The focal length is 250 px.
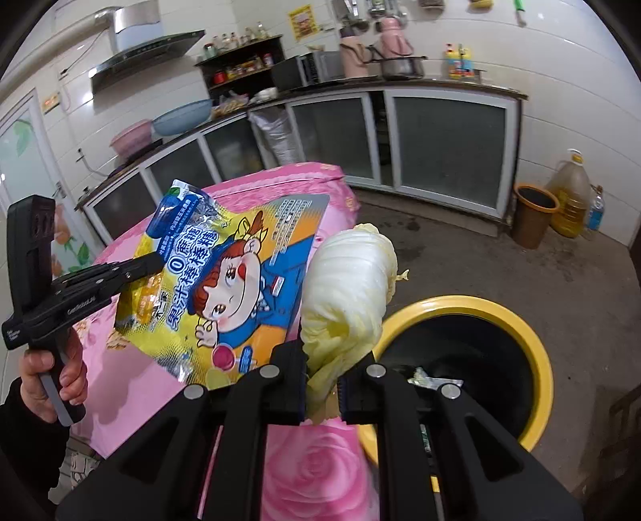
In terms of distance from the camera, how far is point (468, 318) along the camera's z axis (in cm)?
31.2

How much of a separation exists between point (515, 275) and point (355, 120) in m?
1.12

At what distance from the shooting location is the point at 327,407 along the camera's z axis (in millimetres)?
93

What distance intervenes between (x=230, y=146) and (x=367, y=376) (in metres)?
1.97

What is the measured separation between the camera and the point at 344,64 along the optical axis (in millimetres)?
1244

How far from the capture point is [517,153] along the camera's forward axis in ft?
2.32

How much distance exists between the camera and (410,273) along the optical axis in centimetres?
101.9

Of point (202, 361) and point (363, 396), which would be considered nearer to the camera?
point (363, 396)

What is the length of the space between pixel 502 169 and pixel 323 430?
114.1 centimetres

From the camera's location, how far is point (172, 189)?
205 millimetres

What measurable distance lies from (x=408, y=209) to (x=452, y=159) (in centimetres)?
42.3

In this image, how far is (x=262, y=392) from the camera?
0.07 meters

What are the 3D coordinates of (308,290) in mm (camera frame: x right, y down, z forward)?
(-5, 12, 95)

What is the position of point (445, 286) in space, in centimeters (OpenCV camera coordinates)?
(51.3, 10.8, 91.9)

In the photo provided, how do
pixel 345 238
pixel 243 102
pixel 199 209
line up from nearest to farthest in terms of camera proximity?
pixel 345 238
pixel 199 209
pixel 243 102

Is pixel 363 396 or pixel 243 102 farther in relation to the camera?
pixel 243 102

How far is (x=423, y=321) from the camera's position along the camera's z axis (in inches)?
13.03

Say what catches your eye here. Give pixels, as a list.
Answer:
- yellow-rimmed bin (537, 348)
